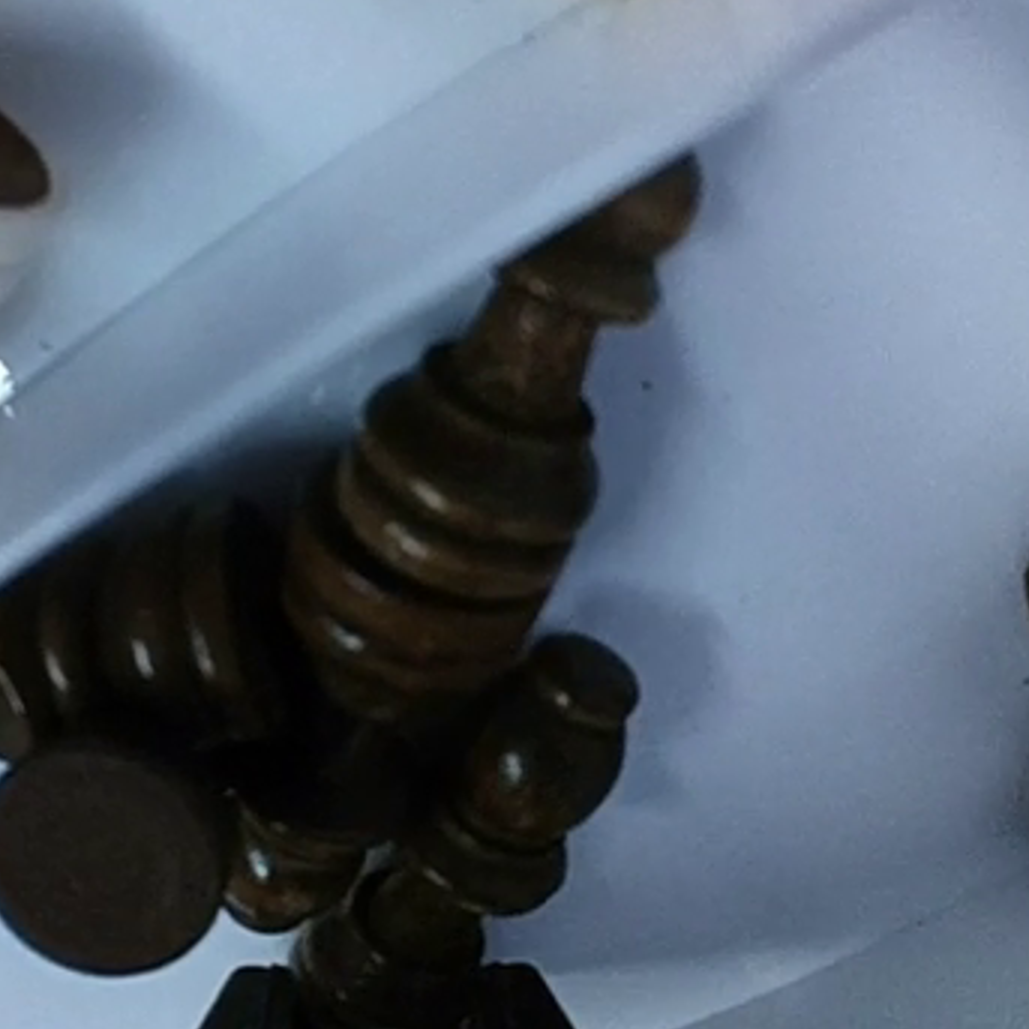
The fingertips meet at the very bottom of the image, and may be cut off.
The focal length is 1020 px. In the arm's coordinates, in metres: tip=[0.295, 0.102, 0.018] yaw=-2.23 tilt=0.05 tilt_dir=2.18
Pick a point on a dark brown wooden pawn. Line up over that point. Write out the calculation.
Dark brown wooden pawn: pixel (430, 544)
Spot straight below the gripper: (386, 1013)
Offset right in the image: about 0.003 m
Offset up in the image: about 0.061 m
Image right, in the arm's axes = (cos(yaw), sin(yaw)) = (cos(-2.23), sin(-2.23)) = (-0.612, -0.790)
Image up, in the arm's axes = (-sin(yaw), cos(yaw)) = (0.790, -0.612)
Move = offset right * image right + offset up * image up = 0.003 * (-0.612, -0.790) + 0.061 * (0.790, -0.612) = (0.046, -0.040) m
New position = tip + move = (0.295, 0.102) + (0.046, -0.040) = (0.341, 0.062) m
Distance to move = sqrt(0.046^2 + (-0.040)^2) = 0.061 m
Lined up before the move (within 0.02 m)? 0.061 >= 0.02, so no
